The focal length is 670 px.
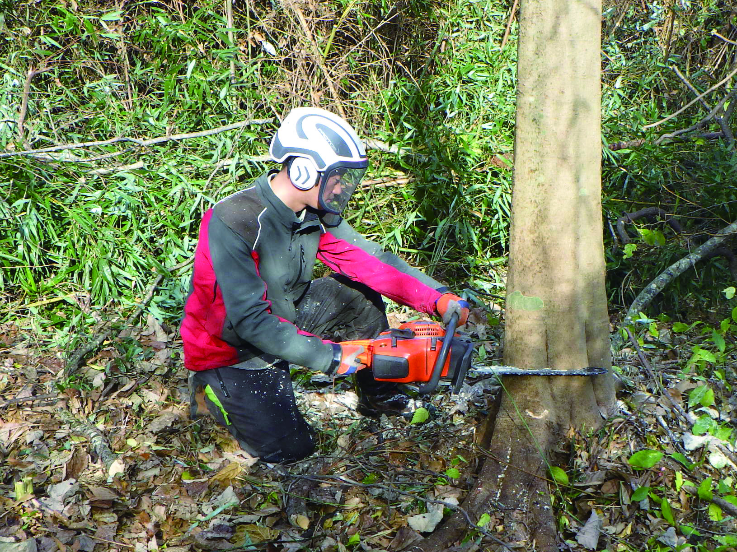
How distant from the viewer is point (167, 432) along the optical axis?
3.26 meters

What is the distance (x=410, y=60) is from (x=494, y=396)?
306 cm

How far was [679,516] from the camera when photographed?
2149 mm

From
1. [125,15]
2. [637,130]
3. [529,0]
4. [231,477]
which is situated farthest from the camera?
[125,15]

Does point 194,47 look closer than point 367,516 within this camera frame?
No

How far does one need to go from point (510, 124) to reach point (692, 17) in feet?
6.05

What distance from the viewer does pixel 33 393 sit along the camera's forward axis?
362 centimetres

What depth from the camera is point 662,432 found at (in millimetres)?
2449

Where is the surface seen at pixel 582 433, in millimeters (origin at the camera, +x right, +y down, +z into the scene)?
(793, 583, 2422)

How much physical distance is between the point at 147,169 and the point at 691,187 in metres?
3.31

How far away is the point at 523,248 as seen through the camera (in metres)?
2.31

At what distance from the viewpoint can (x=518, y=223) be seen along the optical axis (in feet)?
7.56

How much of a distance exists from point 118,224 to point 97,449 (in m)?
1.75

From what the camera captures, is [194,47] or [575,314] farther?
[194,47]

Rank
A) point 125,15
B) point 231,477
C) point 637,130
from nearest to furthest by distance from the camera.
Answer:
point 231,477 → point 637,130 → point 125,15

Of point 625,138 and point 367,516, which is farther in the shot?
point 625,138

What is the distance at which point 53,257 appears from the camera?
4.25 m

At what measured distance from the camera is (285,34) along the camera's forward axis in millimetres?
4871

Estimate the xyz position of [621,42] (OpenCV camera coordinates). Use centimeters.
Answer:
(197, -182, 507)

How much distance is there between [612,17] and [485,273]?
2337mm

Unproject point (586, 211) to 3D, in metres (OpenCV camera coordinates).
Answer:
(0.75, -0.22, 2.24)

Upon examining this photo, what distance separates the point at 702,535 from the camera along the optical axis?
6.71 ft

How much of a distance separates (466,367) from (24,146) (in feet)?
11.0
